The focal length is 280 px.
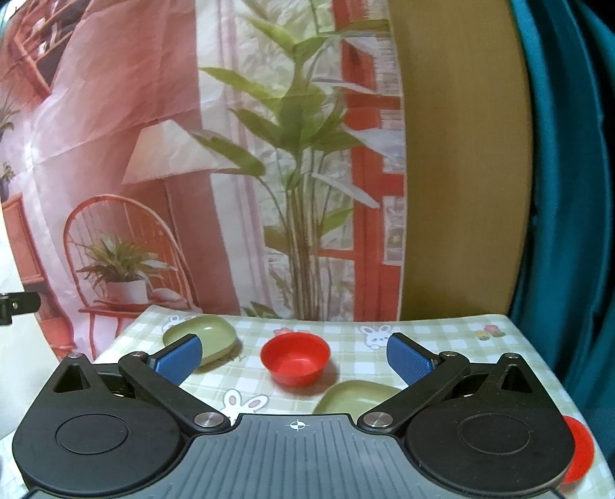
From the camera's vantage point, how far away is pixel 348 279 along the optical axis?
24.74 inches

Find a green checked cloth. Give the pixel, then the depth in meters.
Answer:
(441, 337), 0.538 meters

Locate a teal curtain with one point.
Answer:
(568, 191)

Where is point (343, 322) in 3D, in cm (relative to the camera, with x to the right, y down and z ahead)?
(10.8, 12.4, 64.0)

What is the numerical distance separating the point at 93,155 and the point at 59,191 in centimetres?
17.6

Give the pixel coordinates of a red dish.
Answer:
[578,449]

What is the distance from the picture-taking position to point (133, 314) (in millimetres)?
769

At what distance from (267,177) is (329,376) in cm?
39.1

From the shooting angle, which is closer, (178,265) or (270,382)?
(270,382)

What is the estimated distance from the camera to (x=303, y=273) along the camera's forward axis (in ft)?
2.11

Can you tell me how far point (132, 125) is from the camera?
0.50 m

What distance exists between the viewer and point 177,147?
1.721ft

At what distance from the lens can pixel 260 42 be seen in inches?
16.76

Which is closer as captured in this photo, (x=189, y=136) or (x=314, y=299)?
(x=189, y=136)

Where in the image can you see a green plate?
[215,336]

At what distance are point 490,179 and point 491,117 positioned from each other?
0.14 meters

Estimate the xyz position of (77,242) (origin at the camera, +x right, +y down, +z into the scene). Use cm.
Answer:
(-61.4, -7.1, 64.4)

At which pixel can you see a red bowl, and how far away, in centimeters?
(296, 359), 50.4 centimeters

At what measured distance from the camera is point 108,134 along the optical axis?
51.0cm

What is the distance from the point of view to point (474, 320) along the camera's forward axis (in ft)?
1.89

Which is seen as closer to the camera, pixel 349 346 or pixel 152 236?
pixel 349 346

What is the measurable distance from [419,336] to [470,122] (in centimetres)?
46.5
